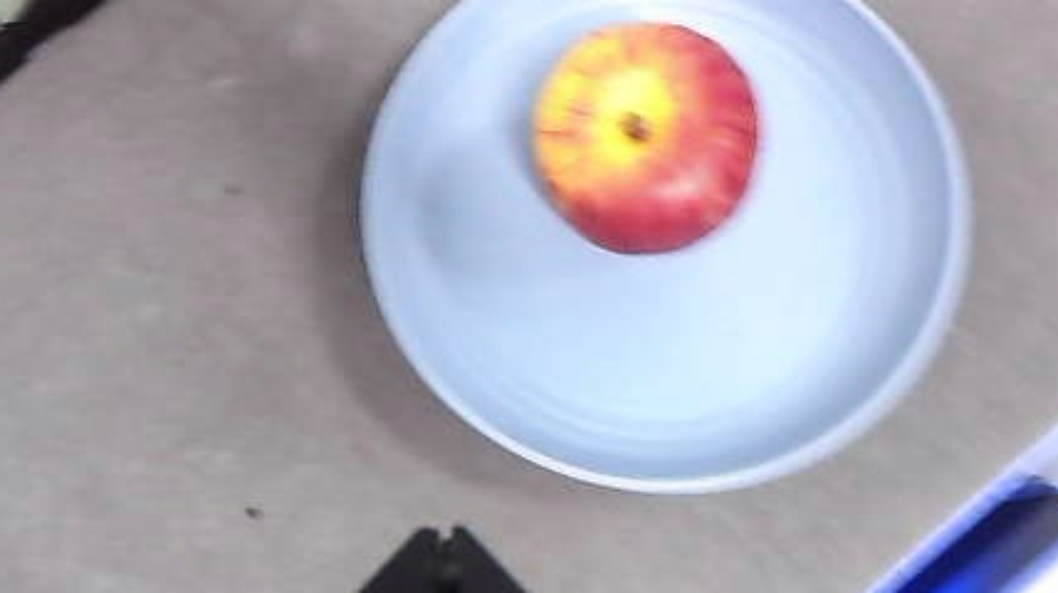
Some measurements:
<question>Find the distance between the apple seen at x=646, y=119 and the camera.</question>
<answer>approx. 34.8 centimeters</answer>
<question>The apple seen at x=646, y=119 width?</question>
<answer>approx. 7.0 centimeters</answer>
